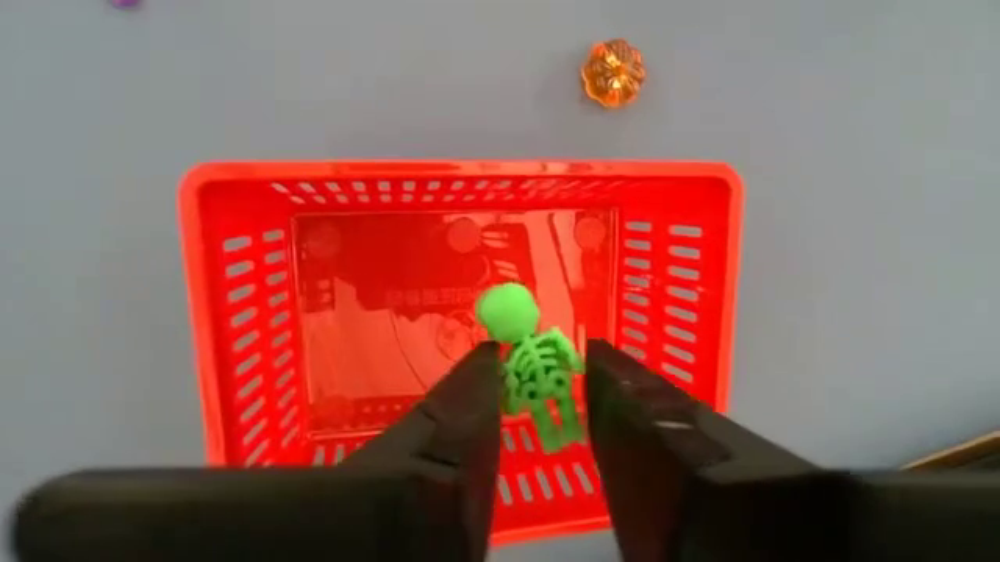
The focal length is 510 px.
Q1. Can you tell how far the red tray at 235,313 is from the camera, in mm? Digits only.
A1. 137

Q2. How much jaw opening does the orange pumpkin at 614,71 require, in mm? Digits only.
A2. 24

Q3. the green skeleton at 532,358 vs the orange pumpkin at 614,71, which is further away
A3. orange pumpkin

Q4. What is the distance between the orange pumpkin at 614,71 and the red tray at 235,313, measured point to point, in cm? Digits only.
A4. 15.3

